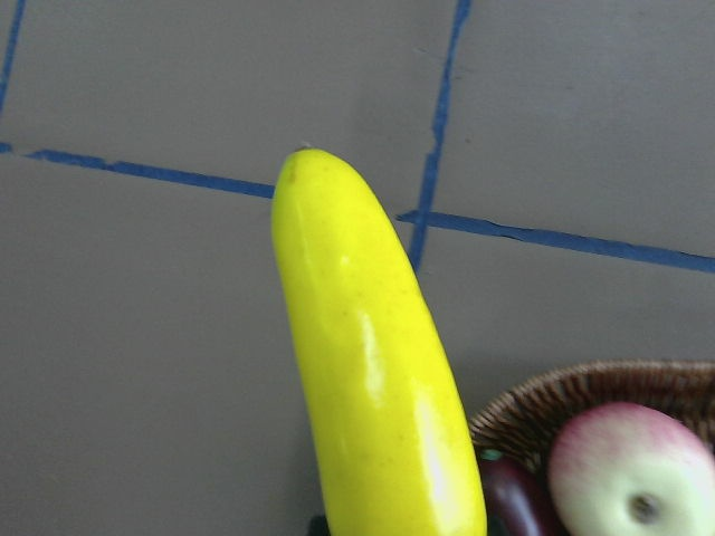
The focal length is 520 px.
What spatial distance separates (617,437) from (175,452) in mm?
306

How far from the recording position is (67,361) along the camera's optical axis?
0.424 metres

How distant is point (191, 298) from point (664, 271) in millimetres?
330

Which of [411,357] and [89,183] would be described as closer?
[411,357]

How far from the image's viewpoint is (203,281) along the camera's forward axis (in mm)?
399

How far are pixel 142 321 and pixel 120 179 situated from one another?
0.119 m

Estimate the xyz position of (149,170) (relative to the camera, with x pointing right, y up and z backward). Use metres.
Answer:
(-0.171, 0.078, -0.420)

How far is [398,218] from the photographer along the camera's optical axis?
14.39 inches

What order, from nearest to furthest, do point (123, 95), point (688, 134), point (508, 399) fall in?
point (508, 399) < point (688, 134) < point (123, 95)

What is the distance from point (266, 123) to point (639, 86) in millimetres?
261

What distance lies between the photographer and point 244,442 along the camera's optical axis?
38.0cm

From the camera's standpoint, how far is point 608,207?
0.332 m

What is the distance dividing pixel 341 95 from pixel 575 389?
256 millimetres

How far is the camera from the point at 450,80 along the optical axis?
36.4 cm

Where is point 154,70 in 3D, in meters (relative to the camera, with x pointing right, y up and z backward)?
(-0.169, 0.162, -0.427)

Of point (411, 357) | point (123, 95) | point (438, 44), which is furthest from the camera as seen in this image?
point (123, 95)

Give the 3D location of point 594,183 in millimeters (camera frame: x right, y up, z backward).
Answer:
(153, 54, -335)

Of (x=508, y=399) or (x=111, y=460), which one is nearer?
(x=508, y=399)

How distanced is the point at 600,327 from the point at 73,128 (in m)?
0.443

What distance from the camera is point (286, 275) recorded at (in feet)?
0.515

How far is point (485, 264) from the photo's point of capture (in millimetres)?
348

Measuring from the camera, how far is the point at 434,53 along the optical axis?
0.369 m

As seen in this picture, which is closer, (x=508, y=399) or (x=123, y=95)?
(x=508, y=399)
